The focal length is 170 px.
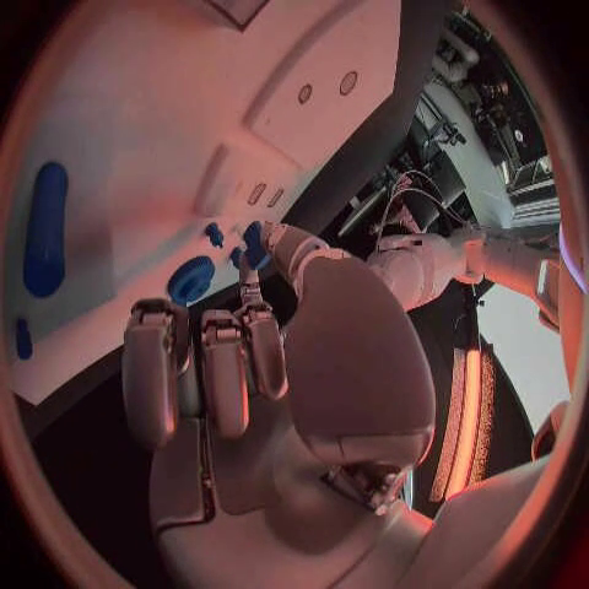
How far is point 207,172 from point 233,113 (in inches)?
1.47

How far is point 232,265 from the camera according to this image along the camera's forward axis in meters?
0.26

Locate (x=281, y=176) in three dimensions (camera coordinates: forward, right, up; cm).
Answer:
(15.7, -0.9, 9.9)

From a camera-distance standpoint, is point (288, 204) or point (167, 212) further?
point (288, 204)

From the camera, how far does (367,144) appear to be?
0.771ft

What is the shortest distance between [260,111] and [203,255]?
13.8cm

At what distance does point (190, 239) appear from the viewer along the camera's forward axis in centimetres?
13.8

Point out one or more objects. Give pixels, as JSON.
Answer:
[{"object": "small blue peg", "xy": [254, 241]}]

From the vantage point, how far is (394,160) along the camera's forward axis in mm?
448

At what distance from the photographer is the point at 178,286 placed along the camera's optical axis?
15.6cm

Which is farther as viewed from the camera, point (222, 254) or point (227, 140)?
point (222, 254)

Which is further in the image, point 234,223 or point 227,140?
point 234,223

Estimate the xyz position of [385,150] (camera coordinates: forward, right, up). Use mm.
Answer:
(323, 247, 298)

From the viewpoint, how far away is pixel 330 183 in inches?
11.12

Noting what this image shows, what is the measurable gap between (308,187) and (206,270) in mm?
177

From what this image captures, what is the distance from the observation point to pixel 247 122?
84 millimetres

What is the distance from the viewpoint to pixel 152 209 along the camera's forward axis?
0.08m

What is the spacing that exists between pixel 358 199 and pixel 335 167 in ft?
4.63
